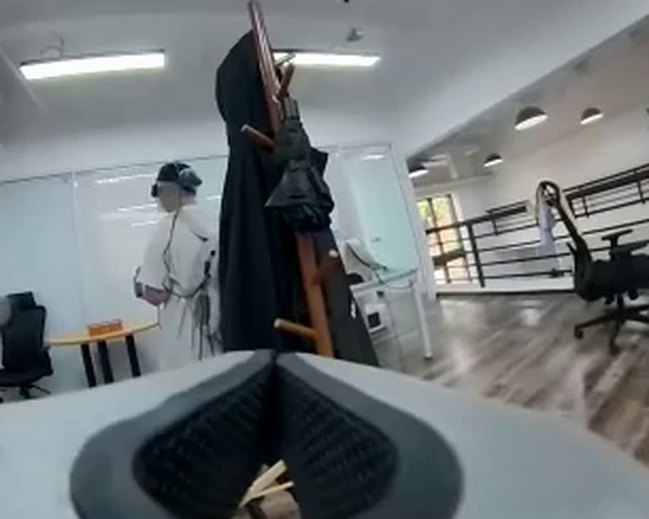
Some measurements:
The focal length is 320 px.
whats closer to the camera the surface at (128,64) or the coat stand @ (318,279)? coat stand @ (318,279)
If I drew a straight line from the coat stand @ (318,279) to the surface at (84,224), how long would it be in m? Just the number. 3.37
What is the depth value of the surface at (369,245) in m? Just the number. 4.34
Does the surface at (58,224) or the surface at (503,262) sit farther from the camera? surface at (503,262)
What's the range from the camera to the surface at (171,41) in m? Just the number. 2.78
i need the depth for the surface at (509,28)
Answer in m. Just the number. 2.80
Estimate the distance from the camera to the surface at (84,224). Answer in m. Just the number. 2.85
